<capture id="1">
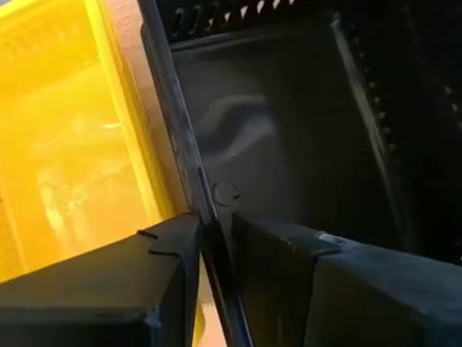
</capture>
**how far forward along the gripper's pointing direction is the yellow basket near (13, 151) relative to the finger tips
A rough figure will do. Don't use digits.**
twelve centimetres

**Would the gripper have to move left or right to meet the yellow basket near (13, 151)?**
left

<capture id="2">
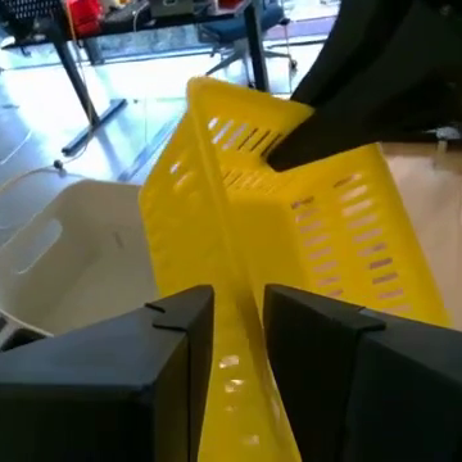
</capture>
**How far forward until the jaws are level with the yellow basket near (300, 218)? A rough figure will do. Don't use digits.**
fourteen centimetres

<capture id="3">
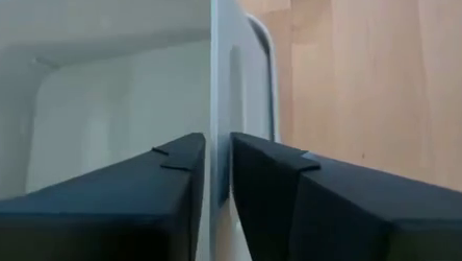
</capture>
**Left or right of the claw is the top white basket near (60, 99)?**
left

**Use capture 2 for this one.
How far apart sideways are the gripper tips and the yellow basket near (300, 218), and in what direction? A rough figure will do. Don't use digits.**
five centimetres to the right

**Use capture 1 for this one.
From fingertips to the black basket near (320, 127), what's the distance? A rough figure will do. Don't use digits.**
eleven centimetres

